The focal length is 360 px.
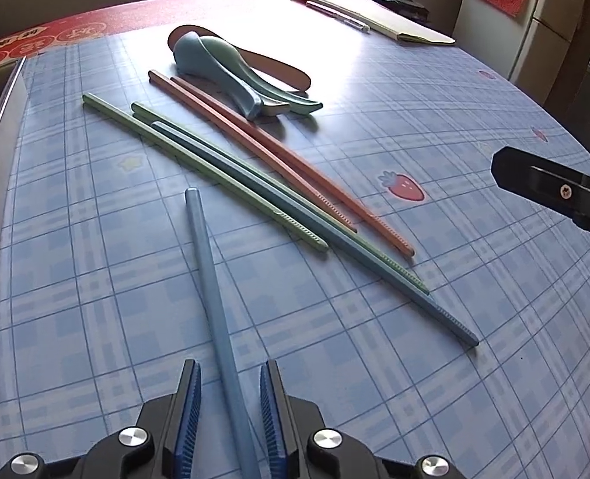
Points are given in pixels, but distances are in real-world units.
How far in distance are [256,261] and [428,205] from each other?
0.385ft

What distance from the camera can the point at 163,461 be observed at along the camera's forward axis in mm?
62

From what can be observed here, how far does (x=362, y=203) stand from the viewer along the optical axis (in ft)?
0.659

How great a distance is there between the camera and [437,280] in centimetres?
17.5

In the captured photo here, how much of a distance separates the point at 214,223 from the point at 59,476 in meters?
0.136

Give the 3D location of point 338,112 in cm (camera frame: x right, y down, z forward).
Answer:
(3.6, -9.8, 26.7)

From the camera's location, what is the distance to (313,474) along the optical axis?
2.65 inches

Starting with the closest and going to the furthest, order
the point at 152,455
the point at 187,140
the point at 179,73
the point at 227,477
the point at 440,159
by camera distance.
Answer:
the point at 152,455 → the point at 227,477 → the point at 187,140 → the point at 440,159 → the point at 179,73

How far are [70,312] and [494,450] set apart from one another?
0.644ft

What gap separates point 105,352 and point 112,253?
0.164 feet

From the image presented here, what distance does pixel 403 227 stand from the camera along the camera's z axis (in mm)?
194

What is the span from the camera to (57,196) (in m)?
0.169

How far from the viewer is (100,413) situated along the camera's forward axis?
0.345 feet

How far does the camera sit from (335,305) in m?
0.155

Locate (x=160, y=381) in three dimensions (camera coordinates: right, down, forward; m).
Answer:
(-0.049, 0.052, 0.119)

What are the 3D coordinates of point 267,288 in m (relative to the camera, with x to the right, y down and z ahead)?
(-0.012, 0.021, 0.154)

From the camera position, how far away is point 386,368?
0.139 meters

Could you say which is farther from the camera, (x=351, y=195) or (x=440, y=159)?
(x=440, y=159)

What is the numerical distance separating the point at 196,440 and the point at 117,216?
0.385ft

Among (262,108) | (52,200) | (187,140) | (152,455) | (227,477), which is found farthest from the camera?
(262,108)

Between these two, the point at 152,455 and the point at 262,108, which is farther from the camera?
the point at 262,108

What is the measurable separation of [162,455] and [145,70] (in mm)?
317
